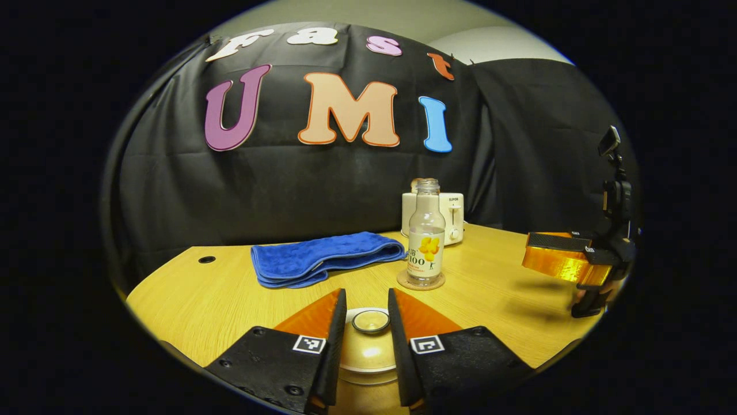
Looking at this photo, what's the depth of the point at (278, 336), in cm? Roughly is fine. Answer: Approximately 6 cm
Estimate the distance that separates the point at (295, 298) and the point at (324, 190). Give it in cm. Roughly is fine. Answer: Approximately 39 cm
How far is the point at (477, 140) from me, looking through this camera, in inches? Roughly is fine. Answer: Approximately 30 in
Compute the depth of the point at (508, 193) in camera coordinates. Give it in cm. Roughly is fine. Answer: Approximately 77 cm
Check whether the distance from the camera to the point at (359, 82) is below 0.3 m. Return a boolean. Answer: False
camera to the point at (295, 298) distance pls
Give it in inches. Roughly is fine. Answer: Approximately 10 in
